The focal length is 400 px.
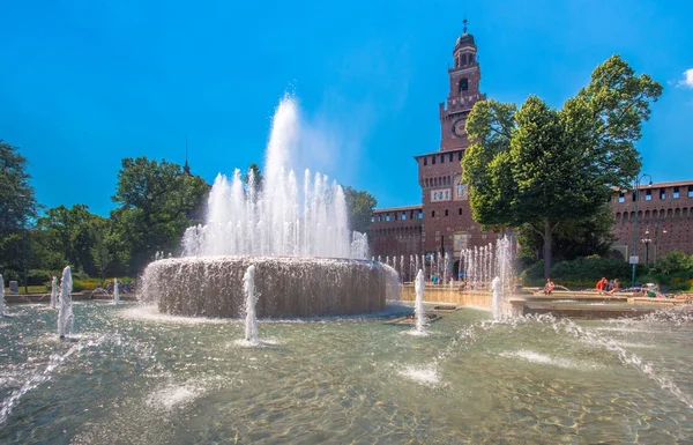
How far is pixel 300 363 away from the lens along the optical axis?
5.14 metres

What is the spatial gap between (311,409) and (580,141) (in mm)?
22011

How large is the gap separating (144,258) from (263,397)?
2914 centimetres

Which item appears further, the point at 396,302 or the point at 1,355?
the point at 396,302

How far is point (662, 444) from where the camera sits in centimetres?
297

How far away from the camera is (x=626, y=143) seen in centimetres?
2161

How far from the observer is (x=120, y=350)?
5.88 metres

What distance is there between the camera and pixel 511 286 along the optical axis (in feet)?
65.2

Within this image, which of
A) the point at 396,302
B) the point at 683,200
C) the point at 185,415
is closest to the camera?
the point at 185,415

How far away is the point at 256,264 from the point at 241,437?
670 centimetres

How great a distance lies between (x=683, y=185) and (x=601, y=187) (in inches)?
809

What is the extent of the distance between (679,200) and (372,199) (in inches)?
1112

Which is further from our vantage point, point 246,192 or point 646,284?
point 246,192

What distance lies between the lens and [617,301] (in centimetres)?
1381

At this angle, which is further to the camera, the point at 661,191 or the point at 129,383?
the point at 661,191

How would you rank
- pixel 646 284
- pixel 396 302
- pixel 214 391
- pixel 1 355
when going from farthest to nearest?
pixel 646 284 → pixel 396 302 → pixel 1 355 → pixel 214 391

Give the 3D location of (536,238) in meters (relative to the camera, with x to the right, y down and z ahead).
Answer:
(13.68, 1.16, 29.06)

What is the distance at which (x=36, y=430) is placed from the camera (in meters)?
3.14

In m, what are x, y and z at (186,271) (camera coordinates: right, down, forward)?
(-3.97, 1.21, 10.03)

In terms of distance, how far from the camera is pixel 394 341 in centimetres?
668

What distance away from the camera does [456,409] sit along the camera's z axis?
3.60 meters

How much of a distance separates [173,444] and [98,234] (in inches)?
1249

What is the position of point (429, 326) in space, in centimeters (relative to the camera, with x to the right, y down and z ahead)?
(176, 221, 859)
